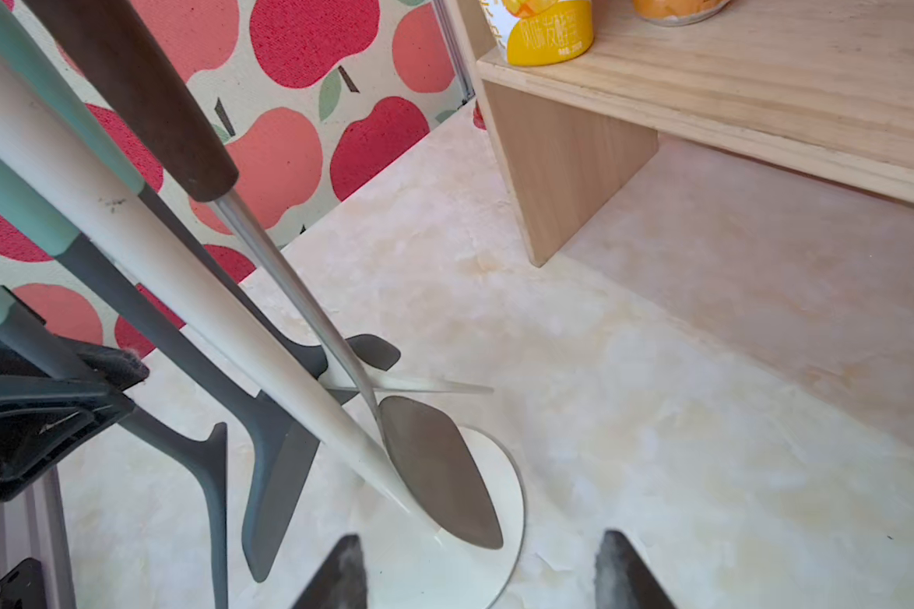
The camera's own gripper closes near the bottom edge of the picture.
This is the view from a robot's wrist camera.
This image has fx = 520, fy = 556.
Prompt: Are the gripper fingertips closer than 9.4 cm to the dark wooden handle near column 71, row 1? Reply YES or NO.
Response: NO

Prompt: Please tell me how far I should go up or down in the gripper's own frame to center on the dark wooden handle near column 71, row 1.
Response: 8.5 cm up

